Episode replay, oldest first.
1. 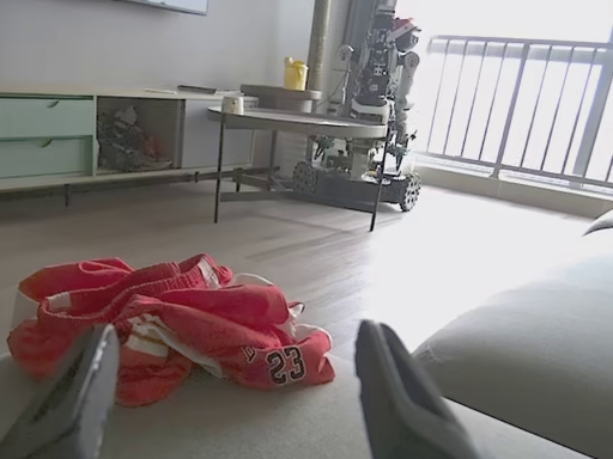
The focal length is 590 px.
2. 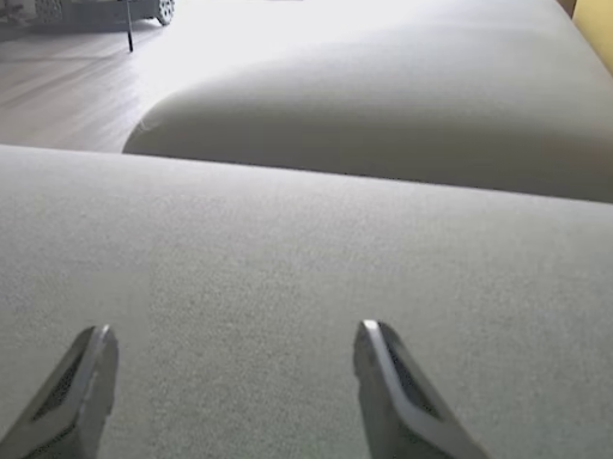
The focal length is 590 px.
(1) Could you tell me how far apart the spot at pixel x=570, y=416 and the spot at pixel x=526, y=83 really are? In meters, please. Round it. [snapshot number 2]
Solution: 0.5 m
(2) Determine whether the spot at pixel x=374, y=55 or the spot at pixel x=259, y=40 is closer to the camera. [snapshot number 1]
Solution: the spot at pixel x=374, y=55
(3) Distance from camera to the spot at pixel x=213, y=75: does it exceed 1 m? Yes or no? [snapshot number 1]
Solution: yes
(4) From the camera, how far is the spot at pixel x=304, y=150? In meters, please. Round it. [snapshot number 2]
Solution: 0.6 m
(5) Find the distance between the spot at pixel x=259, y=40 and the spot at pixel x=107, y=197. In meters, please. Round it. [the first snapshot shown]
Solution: 1.3 m
